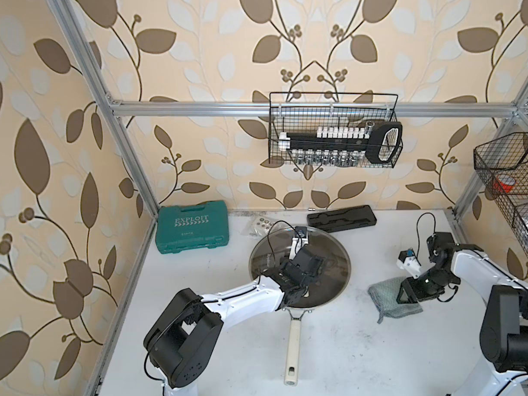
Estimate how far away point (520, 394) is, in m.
0.819
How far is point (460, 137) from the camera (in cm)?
102.0
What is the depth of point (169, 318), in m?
0.501
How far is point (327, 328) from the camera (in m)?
0.928
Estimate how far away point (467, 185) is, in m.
1.164
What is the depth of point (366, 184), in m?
1.172
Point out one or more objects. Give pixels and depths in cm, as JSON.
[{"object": "black socket holder tool", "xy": [377, 142], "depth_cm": 85.1}, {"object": "green tool case", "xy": [205, 223], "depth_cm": 112.5}]
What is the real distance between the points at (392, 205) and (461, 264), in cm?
61.7
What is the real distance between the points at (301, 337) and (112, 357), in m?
0.530
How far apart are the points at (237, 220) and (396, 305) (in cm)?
63.5
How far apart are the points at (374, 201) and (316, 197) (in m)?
0.229
